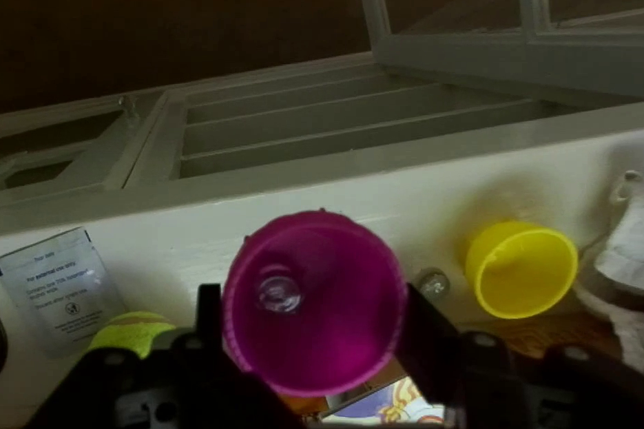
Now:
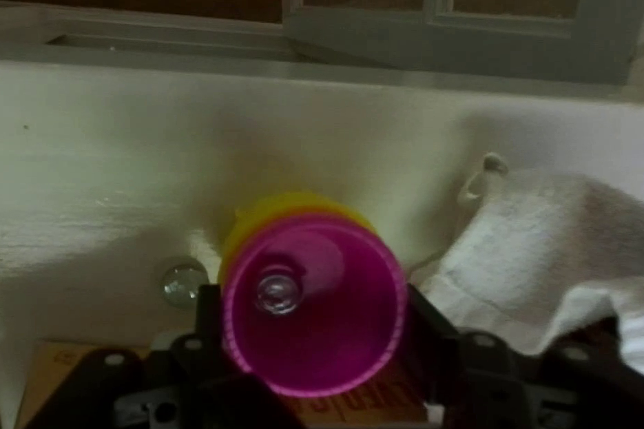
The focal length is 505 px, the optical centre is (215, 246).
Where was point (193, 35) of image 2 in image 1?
[294, 83]
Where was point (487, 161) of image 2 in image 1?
[626, 176]
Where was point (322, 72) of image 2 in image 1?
[503, 145]
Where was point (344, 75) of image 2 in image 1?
[518, 144]
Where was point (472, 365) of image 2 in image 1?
on the gripper
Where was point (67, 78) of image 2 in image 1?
[366, 184]
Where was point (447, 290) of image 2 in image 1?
[615, 259]
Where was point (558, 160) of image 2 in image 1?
out of view
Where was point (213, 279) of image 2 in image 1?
[452, 280]
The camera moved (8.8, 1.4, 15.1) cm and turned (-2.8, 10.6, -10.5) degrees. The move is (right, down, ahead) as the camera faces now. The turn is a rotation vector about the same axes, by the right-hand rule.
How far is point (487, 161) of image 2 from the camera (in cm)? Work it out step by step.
Same point in image 1: (626, 176)
Lens distortion: small
Corrected for the turn = (626, 176) rotated by (2.8, -10.6, 10.5) degrees = (498, 220)
Disparity in y = 220 − 161 = 59 px
Pixels from centre = 220 − 246 = -26 px
Depth = (focal length × move down − pixels from centre × move ahead) / disparity = (505 × 1.4 − (-26) × 15.1) / 59 = (707 − (-392.6)) / 59 = 1099.6 / 59 = 18.6 cm
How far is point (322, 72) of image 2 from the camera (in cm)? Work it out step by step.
Same point in image 1: (503, 145)
Lens distortion: small
Corrected for the turn = (503, 145) rotated by (2.8, -10.6, 10.5) degrees = (406, 171)
Disparity in y = 171 − 72 = 99 px
Pixels from centre = 171 − 246 = -75 px
Depth = (focal length × move down − pixels from centre × move ahead) / disparity = (505 × 1.4 − (-75) × 15.1) / 99 = (707 − (-1132.5)) / 99 = 1839.5 / 99 = 18.6 cm
